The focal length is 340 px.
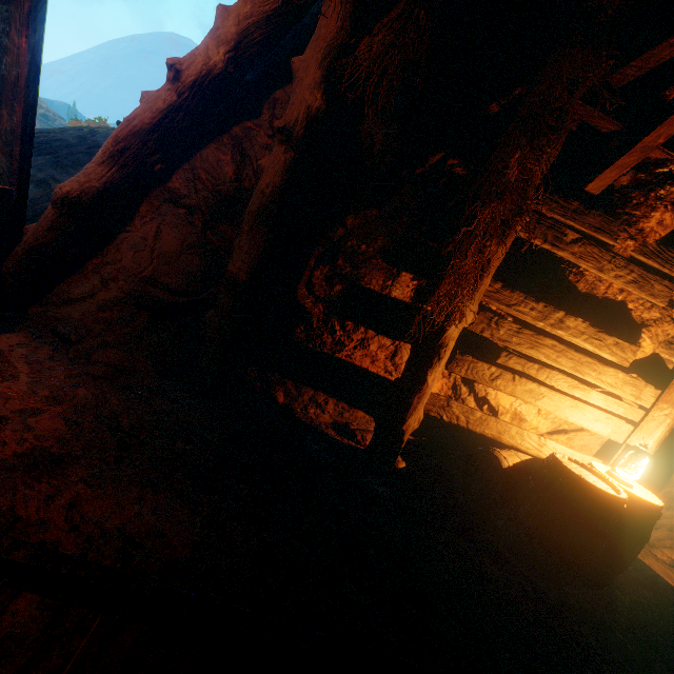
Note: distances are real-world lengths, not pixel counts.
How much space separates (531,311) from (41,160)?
7.13 meters

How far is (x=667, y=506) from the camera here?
4.81 m

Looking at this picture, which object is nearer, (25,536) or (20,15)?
(25,536)

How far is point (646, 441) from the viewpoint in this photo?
11.8ft

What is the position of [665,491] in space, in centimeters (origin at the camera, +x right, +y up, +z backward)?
(467, -220, -480)

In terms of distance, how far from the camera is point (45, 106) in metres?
29.3

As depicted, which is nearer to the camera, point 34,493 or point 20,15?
point 34,493

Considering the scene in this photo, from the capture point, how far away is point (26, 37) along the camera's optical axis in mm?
2879

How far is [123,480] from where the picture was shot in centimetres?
214

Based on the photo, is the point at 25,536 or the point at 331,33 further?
the point at 331,33

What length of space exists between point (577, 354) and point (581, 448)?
5.93 feet

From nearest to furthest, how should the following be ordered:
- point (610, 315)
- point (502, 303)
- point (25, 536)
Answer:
point (25, 536) → point (502, 303) → point (610, 315)

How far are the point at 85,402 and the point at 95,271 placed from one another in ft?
4.79

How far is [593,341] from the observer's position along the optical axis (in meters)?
3.56

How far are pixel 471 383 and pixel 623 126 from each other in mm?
2831

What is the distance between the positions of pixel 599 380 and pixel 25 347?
5571 millimetres

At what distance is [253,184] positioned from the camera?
3260mm

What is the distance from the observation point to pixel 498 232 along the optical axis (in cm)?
276

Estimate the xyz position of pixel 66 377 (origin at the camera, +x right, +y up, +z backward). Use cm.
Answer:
(-220, -33, -274)

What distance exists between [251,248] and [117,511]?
2162mm

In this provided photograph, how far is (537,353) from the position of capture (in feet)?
11.8

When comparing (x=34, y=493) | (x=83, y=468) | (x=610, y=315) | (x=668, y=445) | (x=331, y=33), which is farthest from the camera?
(x=668, y=445)

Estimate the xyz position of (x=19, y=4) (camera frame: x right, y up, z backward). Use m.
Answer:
(-2.63, 2.75, -2.79)
